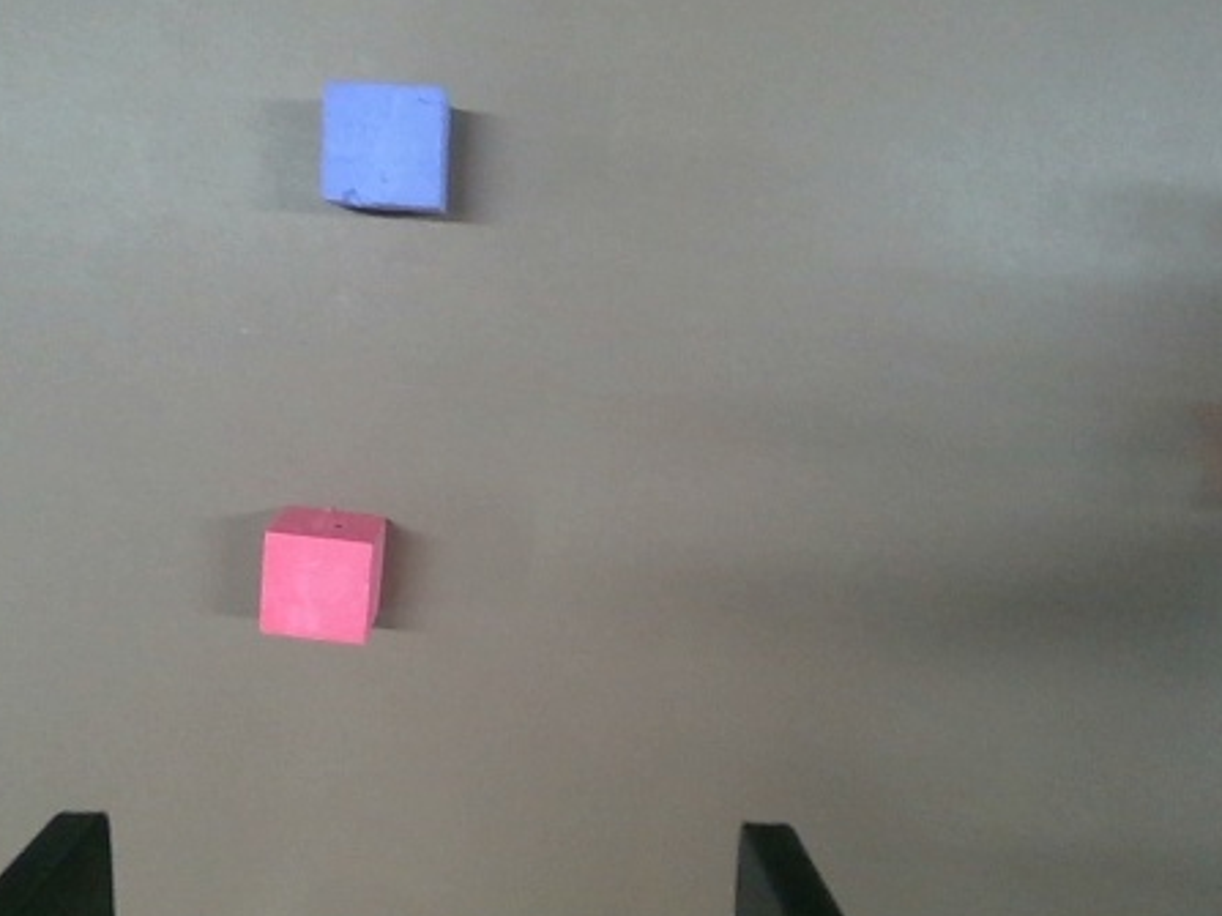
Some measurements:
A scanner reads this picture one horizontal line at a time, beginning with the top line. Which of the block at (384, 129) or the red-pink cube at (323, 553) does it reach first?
The block.

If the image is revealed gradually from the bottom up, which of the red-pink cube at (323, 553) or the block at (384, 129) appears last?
The block.

